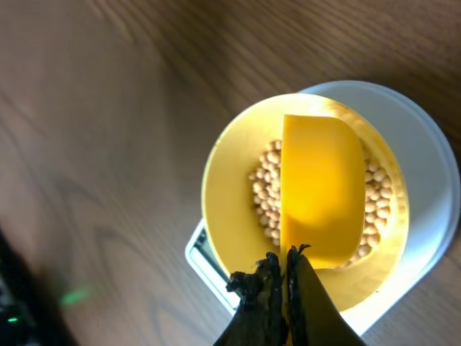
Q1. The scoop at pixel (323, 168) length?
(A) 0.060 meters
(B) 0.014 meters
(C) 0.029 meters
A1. A

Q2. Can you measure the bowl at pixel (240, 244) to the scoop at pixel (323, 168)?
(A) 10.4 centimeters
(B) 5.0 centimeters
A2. A

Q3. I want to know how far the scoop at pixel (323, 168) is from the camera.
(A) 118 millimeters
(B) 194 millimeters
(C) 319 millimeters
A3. A

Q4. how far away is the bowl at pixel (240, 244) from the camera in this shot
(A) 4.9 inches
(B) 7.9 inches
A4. B

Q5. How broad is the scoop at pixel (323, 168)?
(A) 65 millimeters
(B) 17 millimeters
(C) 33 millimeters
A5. C

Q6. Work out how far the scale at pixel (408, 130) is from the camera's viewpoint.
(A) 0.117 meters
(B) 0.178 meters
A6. B

